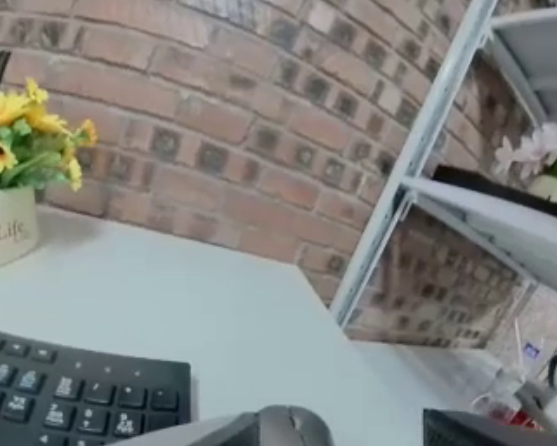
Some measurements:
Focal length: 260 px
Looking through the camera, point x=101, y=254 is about 32.9 centimetres away.
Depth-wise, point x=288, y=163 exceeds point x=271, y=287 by 8.4 centimetres.
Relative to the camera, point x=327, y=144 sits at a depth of 49.7 centimetres.
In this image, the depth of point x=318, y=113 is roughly 47.7 centimetres.
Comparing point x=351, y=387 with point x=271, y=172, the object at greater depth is point x=271, y=172.
